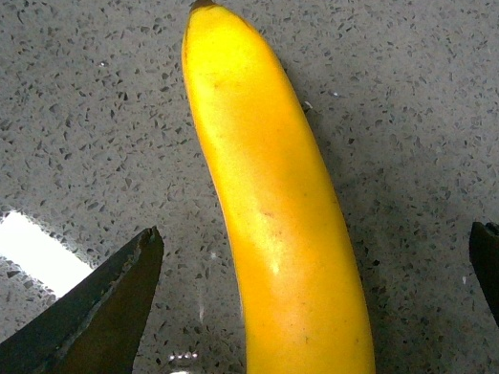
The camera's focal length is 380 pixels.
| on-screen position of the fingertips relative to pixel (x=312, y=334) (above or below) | Above. |
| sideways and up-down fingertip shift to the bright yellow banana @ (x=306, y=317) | Right by 0.0 centimeters / down by 1.5 centimeters. |
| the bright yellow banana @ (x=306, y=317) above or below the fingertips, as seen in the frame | Below. |
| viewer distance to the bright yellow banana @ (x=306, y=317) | 9.6 centimeters. |
